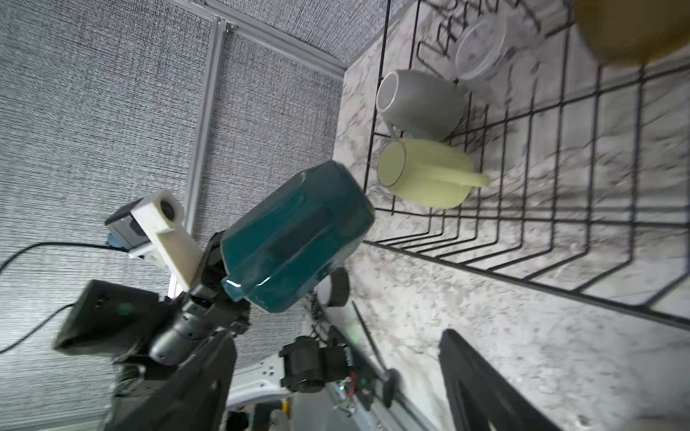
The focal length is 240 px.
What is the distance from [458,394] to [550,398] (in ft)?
0.832

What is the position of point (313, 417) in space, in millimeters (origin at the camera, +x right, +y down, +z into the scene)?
(-61, 539, 668)

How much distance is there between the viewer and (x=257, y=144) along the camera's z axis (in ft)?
2.501

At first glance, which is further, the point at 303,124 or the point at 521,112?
the point at 303,124

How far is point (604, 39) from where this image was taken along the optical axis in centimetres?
18.9

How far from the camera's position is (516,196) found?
289mm

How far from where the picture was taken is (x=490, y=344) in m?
0.292

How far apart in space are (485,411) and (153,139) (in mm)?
840

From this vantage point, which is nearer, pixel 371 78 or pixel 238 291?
pixel 238 291

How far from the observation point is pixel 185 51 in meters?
0.698

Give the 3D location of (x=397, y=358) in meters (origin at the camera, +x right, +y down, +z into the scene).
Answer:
(0.108, 0.245, 0.424)

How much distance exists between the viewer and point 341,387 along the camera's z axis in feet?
1.752

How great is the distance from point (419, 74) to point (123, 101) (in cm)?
75.0

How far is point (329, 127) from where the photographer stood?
86.9cm

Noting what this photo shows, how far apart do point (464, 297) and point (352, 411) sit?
1.214ft

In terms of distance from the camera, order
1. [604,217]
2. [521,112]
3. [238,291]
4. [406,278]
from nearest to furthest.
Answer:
[238,291] → [604,217] → [521,112] → [406,278]

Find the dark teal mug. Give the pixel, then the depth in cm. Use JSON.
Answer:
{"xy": [294, 235], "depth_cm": 16.2}

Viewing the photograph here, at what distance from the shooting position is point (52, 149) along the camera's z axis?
0.579 metres
